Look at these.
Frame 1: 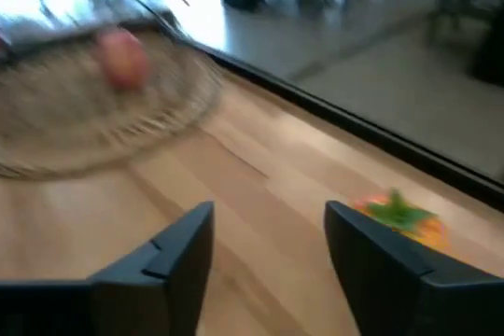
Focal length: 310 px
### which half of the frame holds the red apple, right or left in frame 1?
Left

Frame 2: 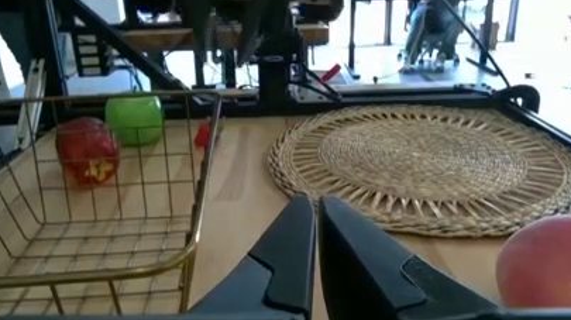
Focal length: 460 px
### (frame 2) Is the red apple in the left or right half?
Right

